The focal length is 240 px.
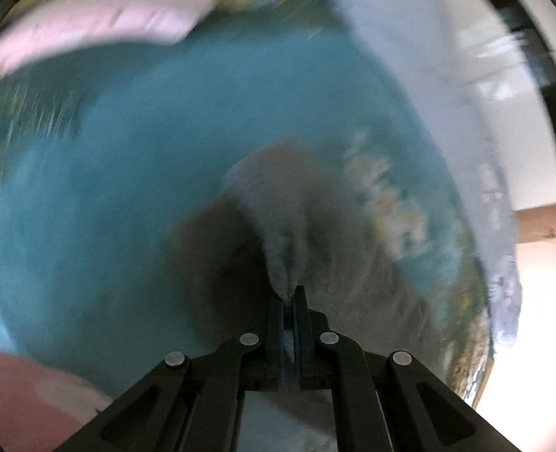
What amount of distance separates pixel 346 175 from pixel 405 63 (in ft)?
1.279

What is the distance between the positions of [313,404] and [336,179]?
0.255m

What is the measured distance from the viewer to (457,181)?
457mm

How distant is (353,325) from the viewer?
0.727ft

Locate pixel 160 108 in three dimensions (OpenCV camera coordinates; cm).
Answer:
(-11.4, -11.4, 18.7)

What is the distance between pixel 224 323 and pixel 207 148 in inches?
6.04

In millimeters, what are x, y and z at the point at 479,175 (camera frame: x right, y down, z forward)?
(665, -172, 555)

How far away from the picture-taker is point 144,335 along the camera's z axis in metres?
0.148

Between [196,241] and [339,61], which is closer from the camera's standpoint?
[196,241]

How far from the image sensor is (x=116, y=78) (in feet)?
0.537

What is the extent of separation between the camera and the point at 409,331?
287 mm

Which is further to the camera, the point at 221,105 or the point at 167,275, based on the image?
the point at 221,105

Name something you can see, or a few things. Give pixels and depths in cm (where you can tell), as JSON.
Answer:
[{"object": "pale blue band", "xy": [419, 83]}, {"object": "pale pink garment", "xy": [93, 25]}, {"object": "plain teal sheet", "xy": [131, 141], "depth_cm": 16.9}]

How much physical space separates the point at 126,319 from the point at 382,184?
0.360 m

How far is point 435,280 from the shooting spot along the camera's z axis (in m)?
0.367

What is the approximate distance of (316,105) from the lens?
29.4 cm

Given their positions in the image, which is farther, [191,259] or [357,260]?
[357,260]

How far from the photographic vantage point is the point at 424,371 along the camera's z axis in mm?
56
